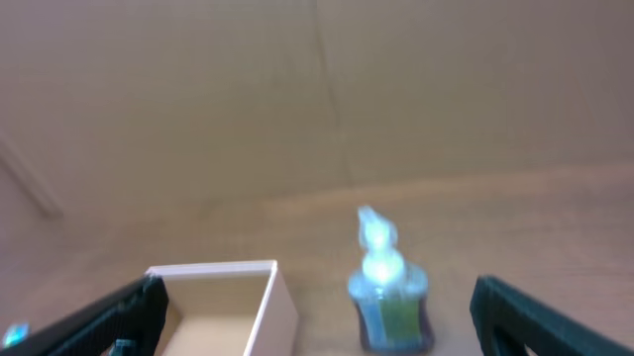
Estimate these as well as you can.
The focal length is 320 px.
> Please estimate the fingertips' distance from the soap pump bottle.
9.3 in
